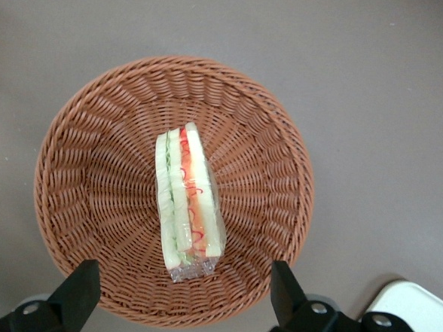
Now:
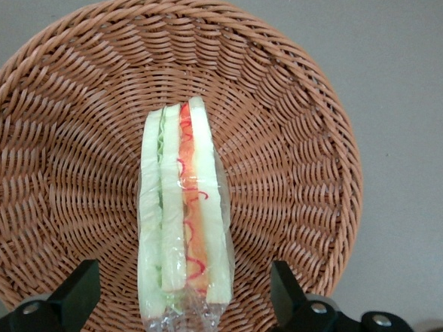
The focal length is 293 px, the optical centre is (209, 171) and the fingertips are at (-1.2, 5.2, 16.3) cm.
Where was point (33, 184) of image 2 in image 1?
[78, 193]
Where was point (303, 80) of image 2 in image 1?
[263, 106]
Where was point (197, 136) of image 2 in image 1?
[192, 151]
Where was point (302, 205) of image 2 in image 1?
[275, 193]
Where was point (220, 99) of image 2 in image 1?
[208, 121]
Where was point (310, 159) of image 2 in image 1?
[276, 159]
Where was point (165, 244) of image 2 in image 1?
[177, 222]
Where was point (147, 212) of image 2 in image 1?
[164, 205]
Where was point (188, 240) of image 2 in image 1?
[191, 219]
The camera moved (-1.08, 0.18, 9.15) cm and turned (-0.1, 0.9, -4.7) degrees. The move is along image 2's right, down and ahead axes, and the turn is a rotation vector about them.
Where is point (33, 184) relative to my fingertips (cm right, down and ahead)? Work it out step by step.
Same point in image 1: (78, 193)
Lens distortion: small
With the camera's turn undone = (78, 193) rotated by (0.1, -0.9, 4.7) degrees = (71, 182)
Shift in x = 71 - 33 = 38 px
Pixels from centre = 71 - 209 = -138 px
Depth = (focal length × move right - pixels from centre × move ahead) / shift = (293 × (-1.08) - (-138) × 9.15) / 38 = (-316.44 - (-1262.7)) / 38 = 946.26 / 38 = 24.9 cm
Right of the camera = (x - centre x) × depth / focal length = (33 - 209) × 24.9 / 293 = -15.0 cm
Down from the camera = (y - centre y) × depth / focal length = (184 - 171) × 24.9 / 293 = 1.1 cm
Offset = (right, down, depth) - fingertips = (-15.0, 1.1, 24.9) - (-1.2, 5.2, 16.3) = (-13.8, -4.1, 8.6) cm
Between the fingers? no
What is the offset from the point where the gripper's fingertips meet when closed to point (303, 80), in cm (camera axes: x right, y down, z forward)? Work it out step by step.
Same point in image 1: (263, 106)
Lens distortion: small
With the camera's turn undone = (263, 106) rotated by (0.1, -0.9, 4.7) degrees = (263, 110)
Shift in x = 263 - 303 = -40 px
Pixels from centre = 263 - 209 = 54 px
Depth = (focal length × move right - pixels from centre × move ahead) / shift = (293 × (-1.08) - 54 × 9.15) / (-40) = (-316.44 - 494.1) / (-40) = -810.54 / (-40) = 20.3 cm
Right of the camera = (x - centre x) × depth / focal length = (303 - 209) × 20.3 / 293 = 6.5 cm
Down from the camera = (y - centre y) × depth / focal length = (80 - 171) × 20.3 / 293 = -6.3 cm
Offset = (right, down, depth) - fingertips = (6.5, -6.3, 20.3) - (-1.2, 5.2, 16.3) = (7.7, -11.5, 4.0) cm
Between the fingers? no
